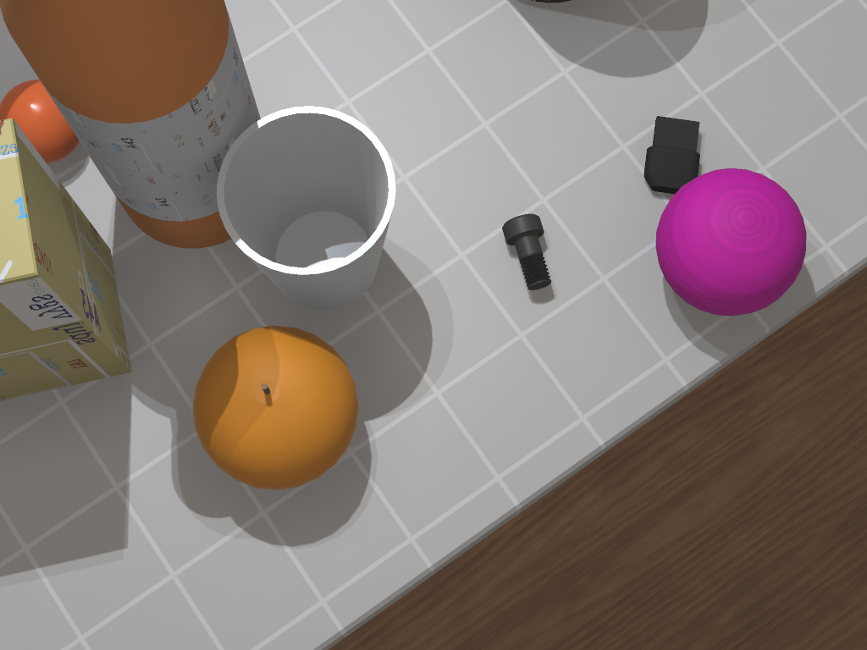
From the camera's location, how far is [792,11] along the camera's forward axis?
0.682m

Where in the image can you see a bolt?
(528, 248)

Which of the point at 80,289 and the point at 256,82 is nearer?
the point at 80,289

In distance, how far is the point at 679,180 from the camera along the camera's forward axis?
648mm

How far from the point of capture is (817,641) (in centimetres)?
131.4

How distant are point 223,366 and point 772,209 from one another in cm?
24.5

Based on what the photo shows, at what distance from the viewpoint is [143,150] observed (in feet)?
1.741

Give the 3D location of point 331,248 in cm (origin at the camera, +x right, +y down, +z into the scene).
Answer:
(-4.8, -3.6, 64.6)

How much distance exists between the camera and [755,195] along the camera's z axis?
1.933 ft

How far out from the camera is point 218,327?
64.1 centimetres

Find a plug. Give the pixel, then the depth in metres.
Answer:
(672,155), 0.651 metres

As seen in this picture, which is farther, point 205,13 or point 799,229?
point 799,229

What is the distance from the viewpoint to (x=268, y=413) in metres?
0.564

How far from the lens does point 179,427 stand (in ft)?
2.062

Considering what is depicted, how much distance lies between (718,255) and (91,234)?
27.6 centimetres

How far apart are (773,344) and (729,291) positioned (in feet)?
2.713

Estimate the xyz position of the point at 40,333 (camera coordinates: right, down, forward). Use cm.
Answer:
(-15.9, 0.4, 54.8)

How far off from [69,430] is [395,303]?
162 millimetres
